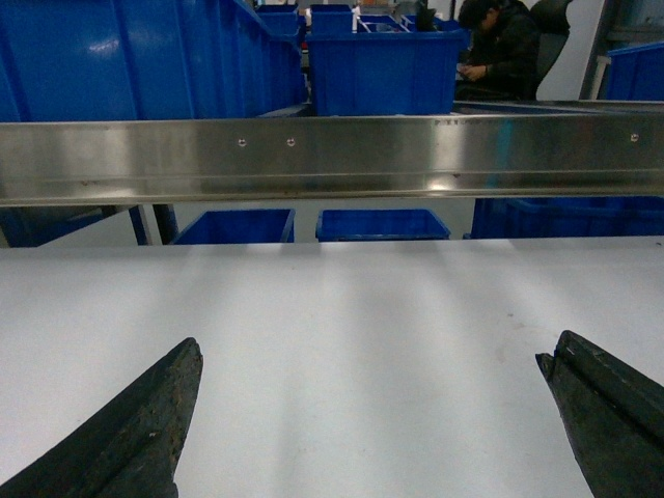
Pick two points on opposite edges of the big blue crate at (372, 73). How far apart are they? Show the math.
True span ≈ 32.1 cm
Opposite edges: (311, 75), (454, 72)
Span in the image = √((454 − 311)² + (75 − 72)²) = 143 px
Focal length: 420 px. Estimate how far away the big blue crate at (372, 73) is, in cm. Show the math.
Distance from the camera = focal length × true span / span in the image = 420 × 32.1 / 143 = 94.3 cm
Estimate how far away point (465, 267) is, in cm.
55.5
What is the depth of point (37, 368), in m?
0.401
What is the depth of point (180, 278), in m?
0.533
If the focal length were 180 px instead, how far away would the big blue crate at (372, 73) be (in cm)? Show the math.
Distance from the camera = focal length × true span / span in the image = 180 × 32.1 / 143 = 40.4 cm
